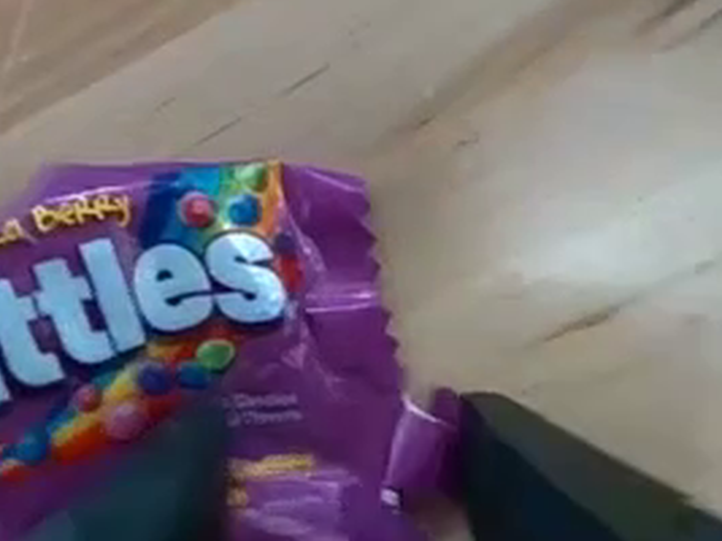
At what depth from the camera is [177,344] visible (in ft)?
0.323

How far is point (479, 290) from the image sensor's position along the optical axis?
0.107 metres

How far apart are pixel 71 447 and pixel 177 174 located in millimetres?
34

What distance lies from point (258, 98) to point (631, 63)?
4.3 cm

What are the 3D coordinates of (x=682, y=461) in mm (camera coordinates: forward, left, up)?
(108, -38, -23)

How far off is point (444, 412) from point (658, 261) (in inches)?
1.21

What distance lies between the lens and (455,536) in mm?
109

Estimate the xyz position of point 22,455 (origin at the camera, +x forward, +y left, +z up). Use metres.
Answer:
(0.099, 0.040, -0.022)

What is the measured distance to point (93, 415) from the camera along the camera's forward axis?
0.099 metres

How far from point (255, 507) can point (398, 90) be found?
0.052 meters

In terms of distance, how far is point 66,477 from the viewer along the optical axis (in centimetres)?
9.9

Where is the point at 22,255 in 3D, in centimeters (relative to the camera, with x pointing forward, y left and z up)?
(9.8, 3.9, 0.2)

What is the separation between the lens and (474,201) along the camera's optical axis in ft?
0.347

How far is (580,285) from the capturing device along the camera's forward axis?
0.107 meters

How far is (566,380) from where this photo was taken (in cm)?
10.7

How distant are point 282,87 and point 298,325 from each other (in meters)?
0.029

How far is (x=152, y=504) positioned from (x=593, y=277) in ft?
0.195

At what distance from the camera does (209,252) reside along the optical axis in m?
0.097
